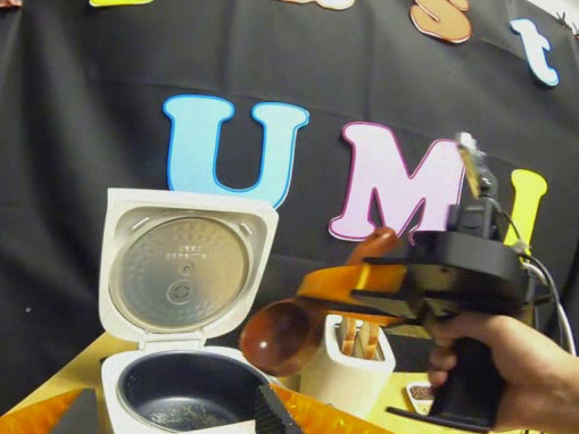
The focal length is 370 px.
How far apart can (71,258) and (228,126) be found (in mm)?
521

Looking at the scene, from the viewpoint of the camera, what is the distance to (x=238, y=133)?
2.584 ft

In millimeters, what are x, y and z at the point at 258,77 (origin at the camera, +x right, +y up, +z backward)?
(-52, 362, -783)

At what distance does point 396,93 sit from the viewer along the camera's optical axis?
2.742ft

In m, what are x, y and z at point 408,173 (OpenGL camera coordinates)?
(0.298, 0.118, -0.856)

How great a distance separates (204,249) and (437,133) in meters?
0.692

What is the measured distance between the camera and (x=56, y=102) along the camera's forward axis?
2.288 feet

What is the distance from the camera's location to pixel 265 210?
19.37 inches

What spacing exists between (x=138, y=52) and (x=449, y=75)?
0.799 m

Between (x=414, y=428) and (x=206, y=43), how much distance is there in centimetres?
101.0

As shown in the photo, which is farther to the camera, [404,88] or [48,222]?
[404,88]

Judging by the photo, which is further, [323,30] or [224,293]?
[323,30]

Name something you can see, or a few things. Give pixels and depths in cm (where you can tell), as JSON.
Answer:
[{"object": "white chopstick holder", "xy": [348, 369], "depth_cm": 52.3}, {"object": "rice cooker", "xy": [189, 414]}]

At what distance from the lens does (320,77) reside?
807mm

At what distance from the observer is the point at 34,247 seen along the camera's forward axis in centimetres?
72.7

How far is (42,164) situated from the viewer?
2.332 feet

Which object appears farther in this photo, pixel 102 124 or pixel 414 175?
pixel 414 175

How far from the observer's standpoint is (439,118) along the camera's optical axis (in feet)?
2.803
